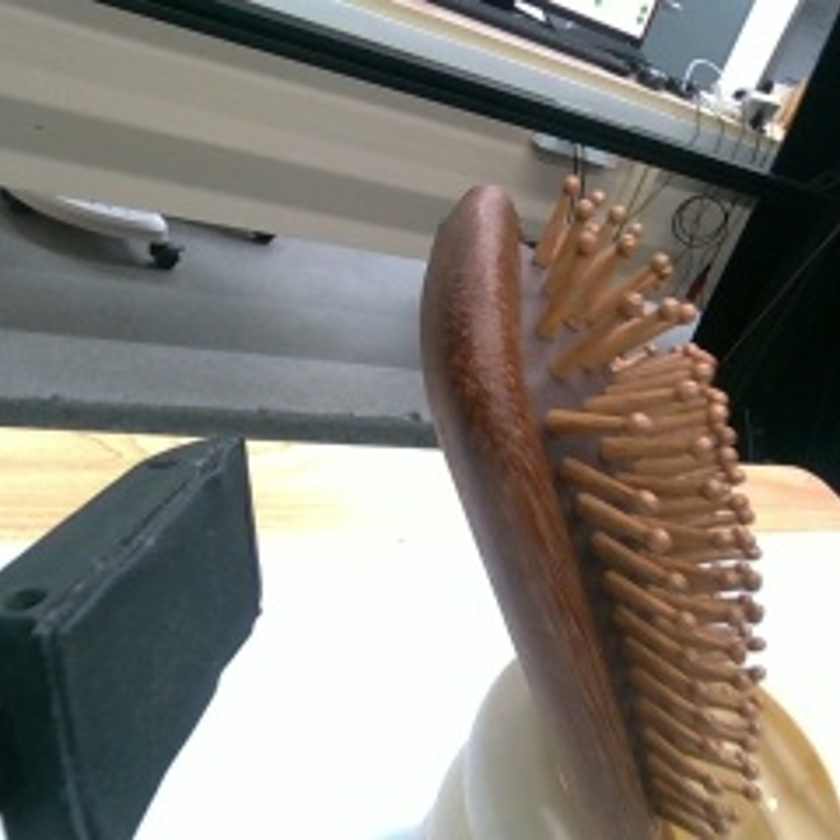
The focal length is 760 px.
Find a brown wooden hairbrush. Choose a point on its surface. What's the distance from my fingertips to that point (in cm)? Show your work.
Where the fingertips would meet: pixel (584, 470), depth ≈ 11.4 cm
Brown wooden hairbrush: pixel (582, 414), depth ≈ 9.8 cm
Ahead = object depth - fingertip depth = 9.8 - 11.4 = -1.6 cm
Right of the fingertips ≈ -0.1 cm
Down from the fingertips ≈ -0.8 cm
Total distance = √(ahead² + right² + down²) = √((-1.6)² + (-0.1)² + (-0.8)²) = 1.8 cm
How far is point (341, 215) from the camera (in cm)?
134.0
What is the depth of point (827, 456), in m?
1.551
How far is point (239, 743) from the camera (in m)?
0.248
